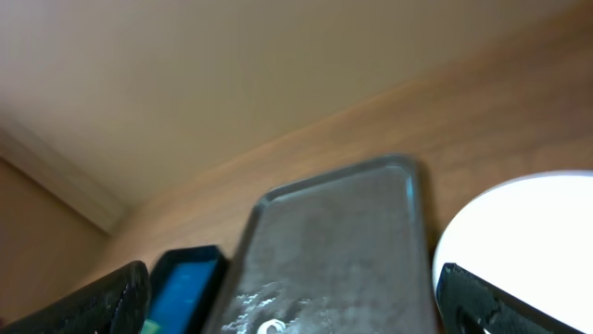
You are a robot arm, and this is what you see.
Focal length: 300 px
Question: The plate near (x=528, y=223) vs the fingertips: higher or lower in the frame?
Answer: The plate near (x=528, y=223) is higher in the frame.

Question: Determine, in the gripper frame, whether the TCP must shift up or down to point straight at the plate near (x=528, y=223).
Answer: Shift down.

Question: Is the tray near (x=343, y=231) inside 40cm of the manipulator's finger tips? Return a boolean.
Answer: true

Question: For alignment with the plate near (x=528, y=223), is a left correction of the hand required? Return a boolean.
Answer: false

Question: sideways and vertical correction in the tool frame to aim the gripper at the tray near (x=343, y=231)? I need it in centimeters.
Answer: It's 6.6cm right and 18.0cm down.

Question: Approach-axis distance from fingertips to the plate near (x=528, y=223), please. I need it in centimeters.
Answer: 15.3cm in the pointing direction.

